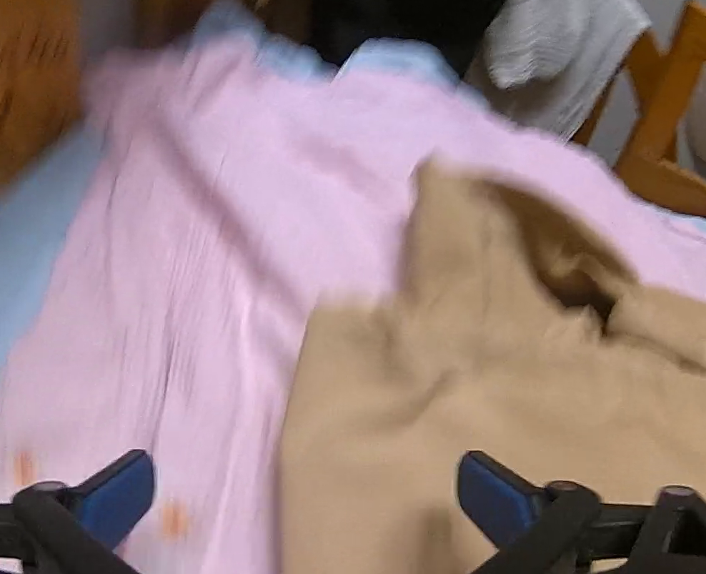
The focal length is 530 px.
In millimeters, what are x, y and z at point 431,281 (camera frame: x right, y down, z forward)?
(39, -3, 261)

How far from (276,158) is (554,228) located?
17.9 cm

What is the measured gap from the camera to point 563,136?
0.974 metres

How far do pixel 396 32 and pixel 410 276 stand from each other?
0.608m

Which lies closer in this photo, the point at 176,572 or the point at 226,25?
the point at 176,572

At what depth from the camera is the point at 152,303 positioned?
241 mm

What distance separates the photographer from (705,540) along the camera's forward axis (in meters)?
0.073

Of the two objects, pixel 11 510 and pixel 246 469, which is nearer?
pixel 11 510

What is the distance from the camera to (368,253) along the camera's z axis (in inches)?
11.60

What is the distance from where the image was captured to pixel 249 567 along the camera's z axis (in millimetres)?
167

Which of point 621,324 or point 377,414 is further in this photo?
point 621,324

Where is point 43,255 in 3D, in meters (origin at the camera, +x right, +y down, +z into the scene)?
(-0.162, -0.019, 0.245)

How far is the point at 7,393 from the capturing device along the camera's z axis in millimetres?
187

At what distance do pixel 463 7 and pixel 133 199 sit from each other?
628mm

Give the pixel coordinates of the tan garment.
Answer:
[549, 405]

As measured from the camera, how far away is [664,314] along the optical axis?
0.297 m

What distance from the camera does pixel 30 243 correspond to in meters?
0.248

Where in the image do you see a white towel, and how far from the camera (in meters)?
(557, 26), 0.811 meters

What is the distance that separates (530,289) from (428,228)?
0.071 metres
